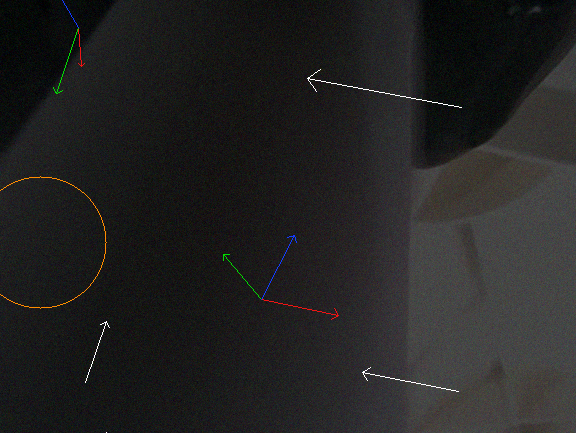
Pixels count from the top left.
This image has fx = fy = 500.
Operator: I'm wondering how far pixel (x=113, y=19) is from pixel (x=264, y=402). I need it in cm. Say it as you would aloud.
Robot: Six centimetres
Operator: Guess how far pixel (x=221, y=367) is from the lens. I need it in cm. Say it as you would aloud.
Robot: Five centimetres
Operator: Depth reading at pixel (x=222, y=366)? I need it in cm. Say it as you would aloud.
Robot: Five centimetres
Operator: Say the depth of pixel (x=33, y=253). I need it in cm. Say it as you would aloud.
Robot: Five centimetres
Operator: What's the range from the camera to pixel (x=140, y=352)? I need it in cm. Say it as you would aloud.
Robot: Five centimetres
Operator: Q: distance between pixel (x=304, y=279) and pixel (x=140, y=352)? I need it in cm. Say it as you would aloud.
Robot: Two centimetres
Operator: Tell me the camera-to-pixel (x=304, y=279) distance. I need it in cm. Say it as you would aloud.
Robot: Five centimetres
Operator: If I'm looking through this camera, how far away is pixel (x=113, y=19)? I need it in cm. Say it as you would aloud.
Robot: Seven centimetres
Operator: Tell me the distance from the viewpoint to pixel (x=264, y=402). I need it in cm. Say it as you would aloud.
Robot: Five centimetres
